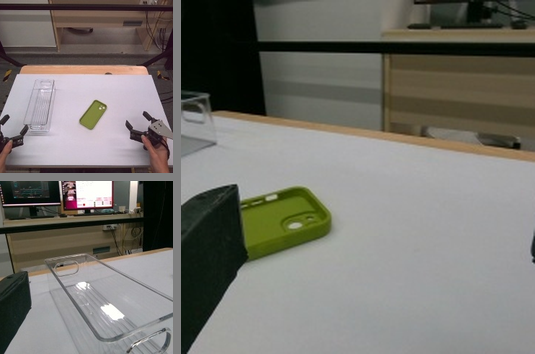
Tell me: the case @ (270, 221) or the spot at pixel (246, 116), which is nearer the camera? the case @ (270, 221)
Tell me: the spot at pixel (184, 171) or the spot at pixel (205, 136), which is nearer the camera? the spot at pixel (184, 171)
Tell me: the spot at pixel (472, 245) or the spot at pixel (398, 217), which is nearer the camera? the spot at pixel (472, 245)
